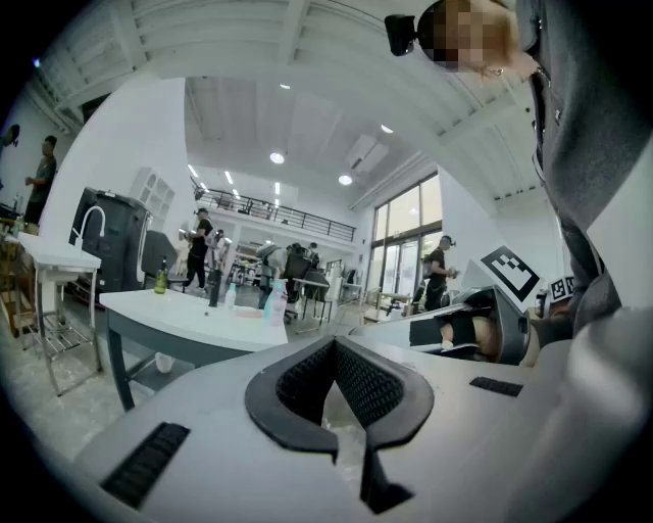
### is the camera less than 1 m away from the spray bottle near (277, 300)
Yes.

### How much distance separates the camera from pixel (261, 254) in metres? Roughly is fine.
Approximately 2.4 m.

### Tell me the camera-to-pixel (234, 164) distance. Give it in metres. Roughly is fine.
Approximately 5.6 m.

